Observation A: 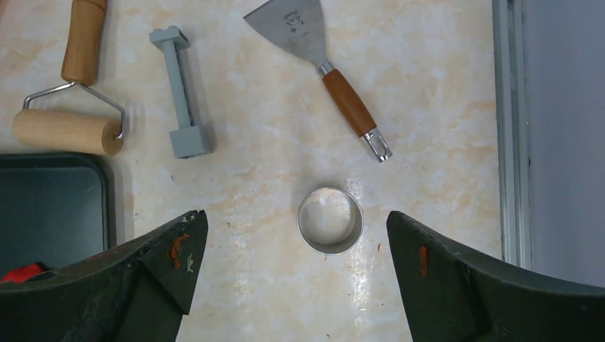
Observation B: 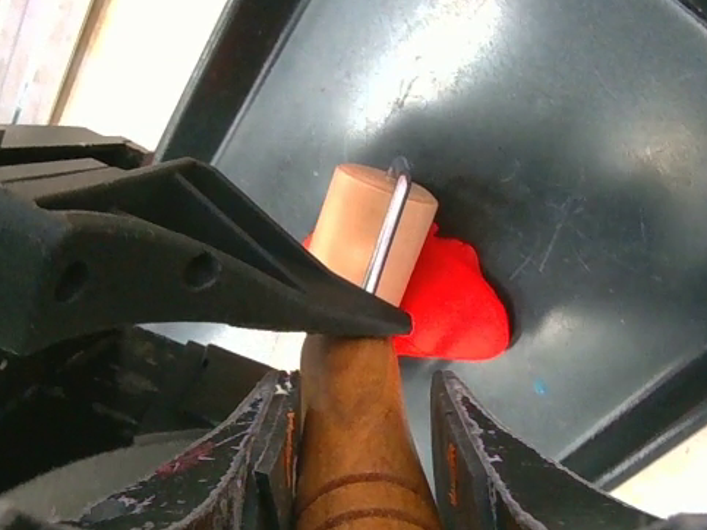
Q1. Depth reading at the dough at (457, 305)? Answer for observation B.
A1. The range from the camera to the dough at (457, 305) is 23.6 centimetres.

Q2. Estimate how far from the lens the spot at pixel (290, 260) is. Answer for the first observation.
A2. The photo places the spot at pixel (290, 260) at a depth of 35.5 centimetres.

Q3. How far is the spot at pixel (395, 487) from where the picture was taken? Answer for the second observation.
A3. The scene depth at the spot at pixel (395, 487) is 11.0 centimetres.

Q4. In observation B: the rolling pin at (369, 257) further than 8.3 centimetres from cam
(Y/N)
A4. Y

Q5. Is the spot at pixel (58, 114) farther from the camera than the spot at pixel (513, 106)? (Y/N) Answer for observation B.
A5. Y

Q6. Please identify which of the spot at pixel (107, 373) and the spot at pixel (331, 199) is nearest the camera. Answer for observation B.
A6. Of the two, the spot at pixel (107, 373) and the spot at pixel (331, 199), the one nearest the camera is the spot at pixel (107, 373).

